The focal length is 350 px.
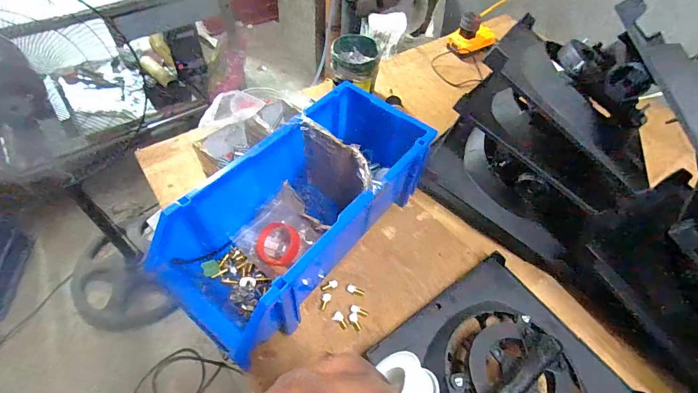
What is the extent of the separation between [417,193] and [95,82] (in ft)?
5.692

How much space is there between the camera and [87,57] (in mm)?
1657

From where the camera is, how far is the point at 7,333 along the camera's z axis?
4.198 feet

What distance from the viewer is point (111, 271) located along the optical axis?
135.6 centimetres

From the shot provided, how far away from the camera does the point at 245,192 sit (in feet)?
1.959

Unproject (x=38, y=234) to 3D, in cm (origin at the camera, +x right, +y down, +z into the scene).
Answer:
(-125.9, 15.6, 143.0)

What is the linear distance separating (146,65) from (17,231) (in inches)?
35.12

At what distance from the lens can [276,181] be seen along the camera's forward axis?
637 mm

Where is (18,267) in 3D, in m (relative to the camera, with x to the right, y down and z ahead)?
(-1.314, 0.281, 1.401)

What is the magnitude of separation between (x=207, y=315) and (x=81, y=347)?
3.854 ft

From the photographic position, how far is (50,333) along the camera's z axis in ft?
4.220

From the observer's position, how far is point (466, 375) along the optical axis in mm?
473

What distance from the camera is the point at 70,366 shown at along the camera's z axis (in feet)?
4.089

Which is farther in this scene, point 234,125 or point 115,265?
point 115,265

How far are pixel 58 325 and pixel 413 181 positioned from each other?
1440 mm

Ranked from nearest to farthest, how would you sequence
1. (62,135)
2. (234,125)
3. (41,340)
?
(234,125)
(41,340)
(62,135)

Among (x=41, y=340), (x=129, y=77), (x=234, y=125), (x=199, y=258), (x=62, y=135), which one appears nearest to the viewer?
(x=199, y=258)

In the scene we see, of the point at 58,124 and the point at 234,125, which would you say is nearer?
the point at 234,125

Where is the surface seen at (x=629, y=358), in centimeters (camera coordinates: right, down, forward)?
(43.5, 25.2, 54.7)

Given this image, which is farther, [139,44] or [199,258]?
[139,44]

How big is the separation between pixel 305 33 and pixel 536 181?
1.929m

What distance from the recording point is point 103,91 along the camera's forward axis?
1691 mm

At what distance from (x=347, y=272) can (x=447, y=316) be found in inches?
7.12
